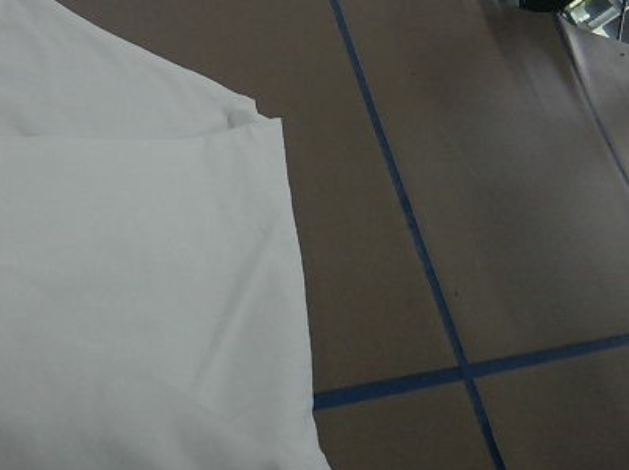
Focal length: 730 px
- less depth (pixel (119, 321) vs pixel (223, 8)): pixel (119, 321)
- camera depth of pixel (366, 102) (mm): 593
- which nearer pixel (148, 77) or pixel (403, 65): pixel (148, 77)
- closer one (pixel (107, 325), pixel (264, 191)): pixel (107, 325)
